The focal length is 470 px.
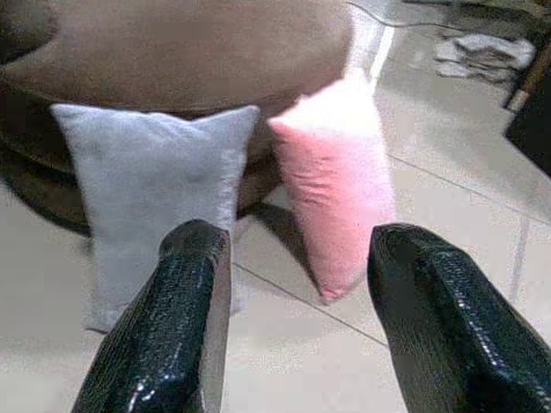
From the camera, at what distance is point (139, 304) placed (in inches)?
2.60

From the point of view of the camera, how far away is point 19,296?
0.837m

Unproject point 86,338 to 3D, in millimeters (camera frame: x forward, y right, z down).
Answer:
(805, -327, 227)

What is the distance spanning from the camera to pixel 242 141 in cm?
68.2

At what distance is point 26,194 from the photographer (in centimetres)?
94.4

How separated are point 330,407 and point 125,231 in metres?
0.440

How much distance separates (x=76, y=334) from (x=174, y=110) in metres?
0.422

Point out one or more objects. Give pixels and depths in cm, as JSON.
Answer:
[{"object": "pink pillow", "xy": [335, 178], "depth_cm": 83.6}]

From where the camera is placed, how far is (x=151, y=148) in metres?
0.625

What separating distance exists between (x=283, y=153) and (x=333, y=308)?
328mm

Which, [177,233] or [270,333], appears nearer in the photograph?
[177,233]

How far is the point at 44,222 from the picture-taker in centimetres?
95.7

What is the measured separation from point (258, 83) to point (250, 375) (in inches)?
19.35

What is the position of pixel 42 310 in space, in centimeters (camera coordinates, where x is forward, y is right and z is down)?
(82.5, -41.3, 18.4)

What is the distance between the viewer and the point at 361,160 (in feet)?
2.840

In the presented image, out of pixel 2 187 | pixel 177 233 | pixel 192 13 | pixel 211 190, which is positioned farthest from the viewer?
pixel 2 187

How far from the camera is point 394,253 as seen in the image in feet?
0.285

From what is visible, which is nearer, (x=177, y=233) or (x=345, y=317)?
(x=177, y=233)
